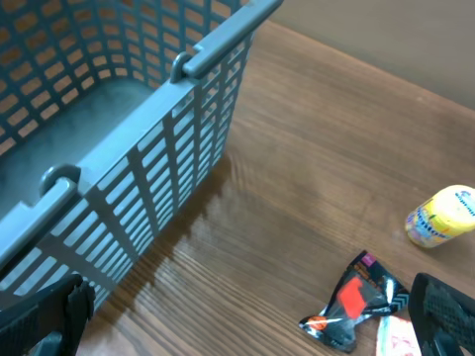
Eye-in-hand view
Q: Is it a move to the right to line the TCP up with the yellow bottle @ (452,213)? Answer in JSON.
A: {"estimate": true}
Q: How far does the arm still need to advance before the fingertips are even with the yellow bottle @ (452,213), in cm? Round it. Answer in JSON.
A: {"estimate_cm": 26}
